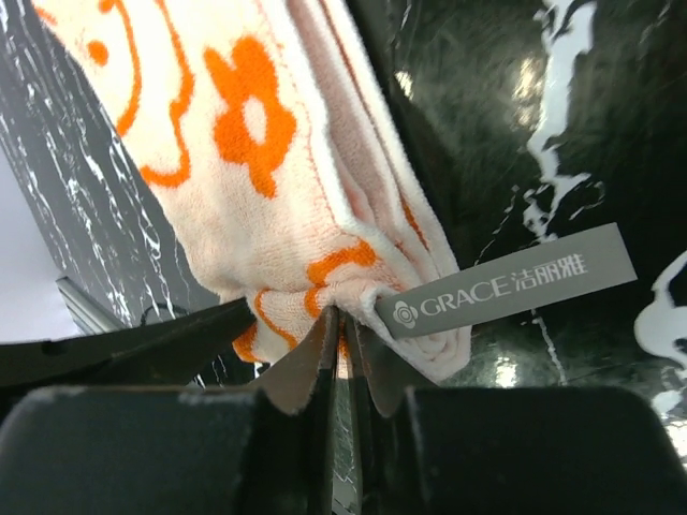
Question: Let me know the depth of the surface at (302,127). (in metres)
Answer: 0.125 metres

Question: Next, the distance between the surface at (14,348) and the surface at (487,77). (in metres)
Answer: 0.171 metres

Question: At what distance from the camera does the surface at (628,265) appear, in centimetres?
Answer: 8.5 centimetres

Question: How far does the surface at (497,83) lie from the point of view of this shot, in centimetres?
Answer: 9.4 centimetres

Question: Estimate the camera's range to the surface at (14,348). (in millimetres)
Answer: 144 millimetres

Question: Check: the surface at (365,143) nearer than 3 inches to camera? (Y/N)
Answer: N

